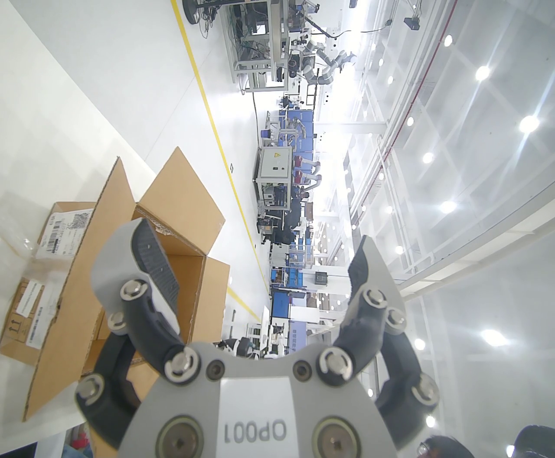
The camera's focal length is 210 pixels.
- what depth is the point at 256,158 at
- 5.02 m.
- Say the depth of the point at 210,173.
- 2.56 m.
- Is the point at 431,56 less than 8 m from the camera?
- Yes.
